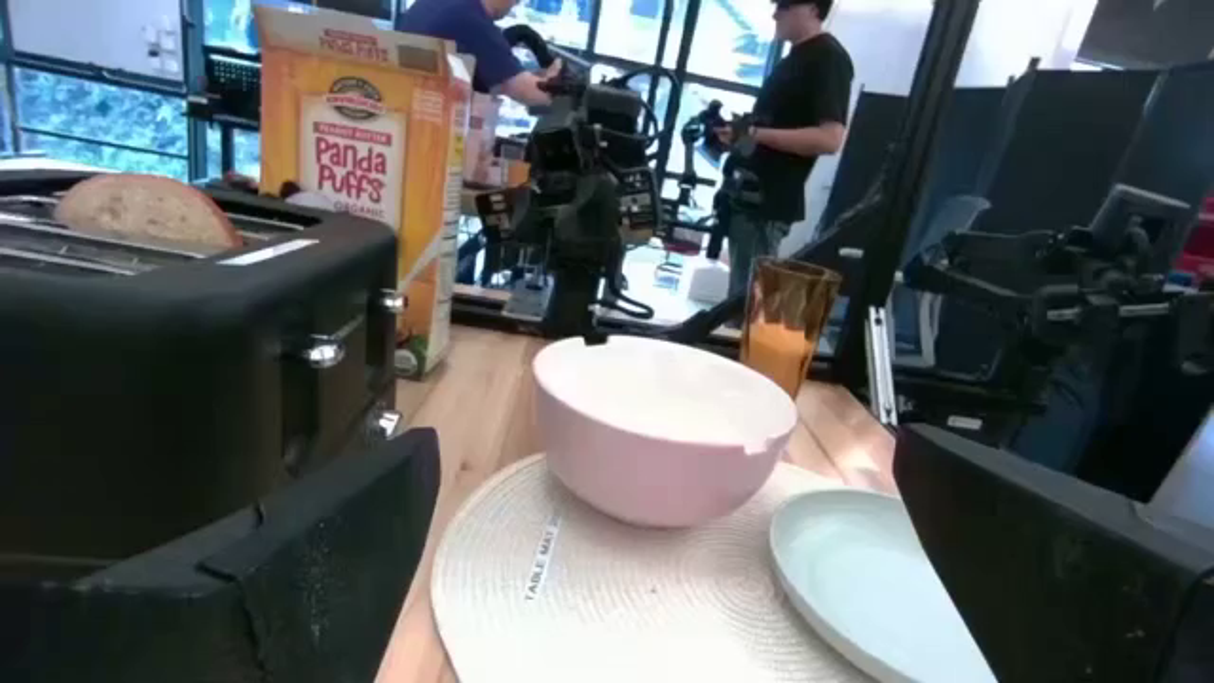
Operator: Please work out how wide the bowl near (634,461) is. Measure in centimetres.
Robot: The true width of the bowl near (634,461) is 15.1 centimetres.
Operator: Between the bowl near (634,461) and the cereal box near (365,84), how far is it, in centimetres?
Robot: The Euclidean distance from the cereal box near (365,84) to the bowl near (634,461) measures 35.8 centimetres.
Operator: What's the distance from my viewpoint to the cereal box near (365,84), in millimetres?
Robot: The camera sees the cereal box near (365,84) at a depth of 471 millimetres.
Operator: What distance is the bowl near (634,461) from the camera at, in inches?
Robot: The bowl near (634,461) sits 13.8 inches from the camera.
